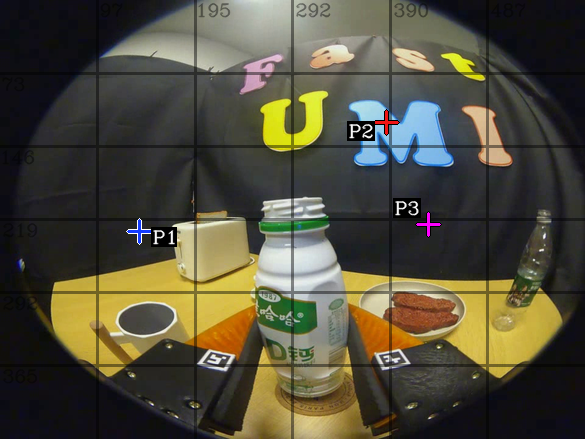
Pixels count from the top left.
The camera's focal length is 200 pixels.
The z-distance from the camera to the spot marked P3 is 578 millimetres.
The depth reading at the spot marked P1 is 976 millimetres.
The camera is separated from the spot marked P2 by 601 millimetres.
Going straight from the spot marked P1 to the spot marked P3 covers 1485 millimetres.
